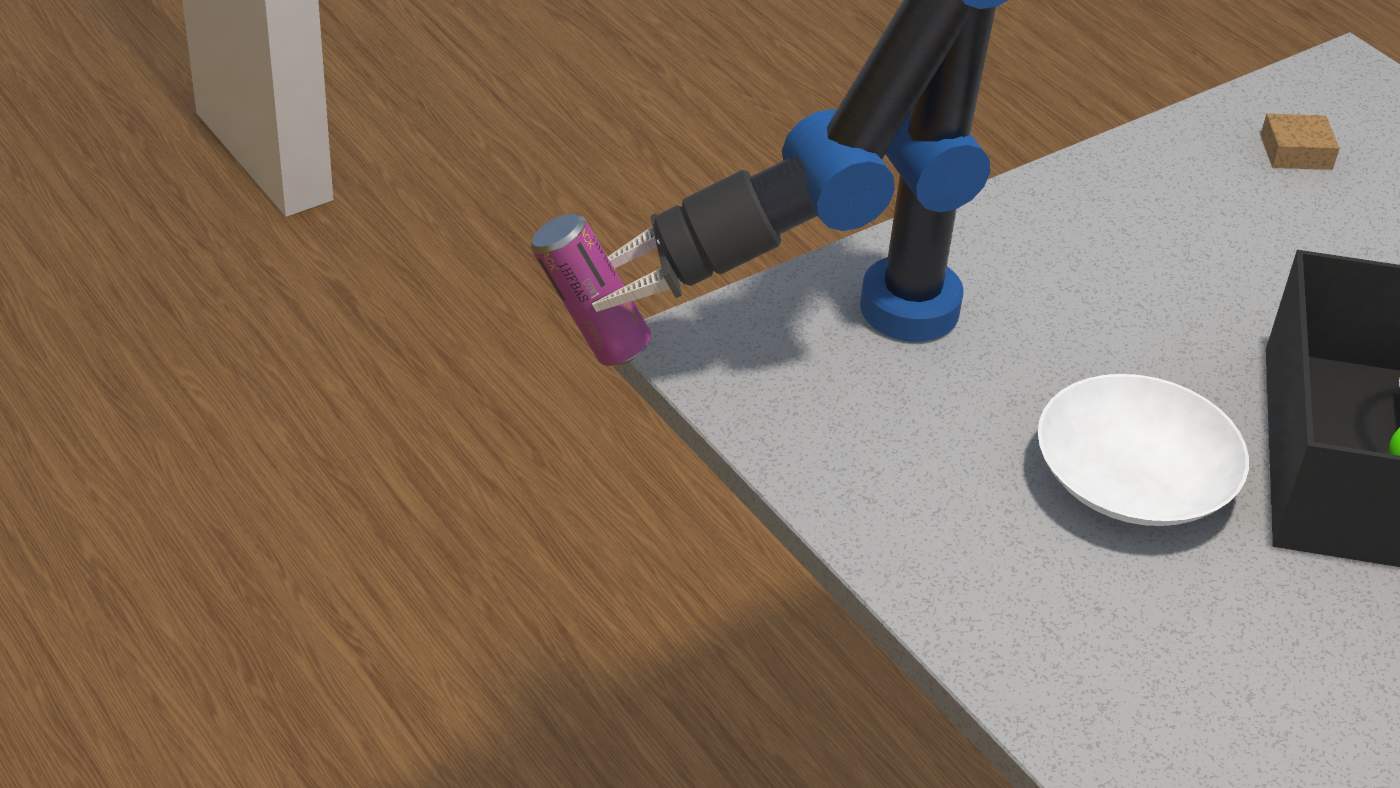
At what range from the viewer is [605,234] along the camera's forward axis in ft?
11.763

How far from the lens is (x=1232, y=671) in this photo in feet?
5.621

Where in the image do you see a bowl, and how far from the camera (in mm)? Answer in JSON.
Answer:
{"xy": [1142, 449], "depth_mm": 1892}

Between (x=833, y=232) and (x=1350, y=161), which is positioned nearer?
(x=1350, y=161)

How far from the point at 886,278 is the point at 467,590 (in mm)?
1178

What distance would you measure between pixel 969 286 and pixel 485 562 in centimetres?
117.4

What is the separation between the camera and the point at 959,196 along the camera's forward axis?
188.6cm

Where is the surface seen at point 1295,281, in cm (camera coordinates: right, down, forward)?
(53.1, -10.0, 190.9)

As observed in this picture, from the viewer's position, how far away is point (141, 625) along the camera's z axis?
2905 mm

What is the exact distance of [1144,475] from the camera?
1868 millimetres

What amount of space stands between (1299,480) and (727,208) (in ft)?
1.720

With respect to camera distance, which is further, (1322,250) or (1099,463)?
(1322,250)

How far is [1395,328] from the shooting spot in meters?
1.961

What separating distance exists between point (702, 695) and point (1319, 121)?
44.71 inches

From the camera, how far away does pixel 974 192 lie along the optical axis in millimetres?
1889

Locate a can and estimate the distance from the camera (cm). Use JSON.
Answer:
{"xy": [587, 284], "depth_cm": 182.3}

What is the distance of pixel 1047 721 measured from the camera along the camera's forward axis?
166.5cm

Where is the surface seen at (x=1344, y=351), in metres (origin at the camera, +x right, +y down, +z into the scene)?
(0.599, -0.039, 1.988)
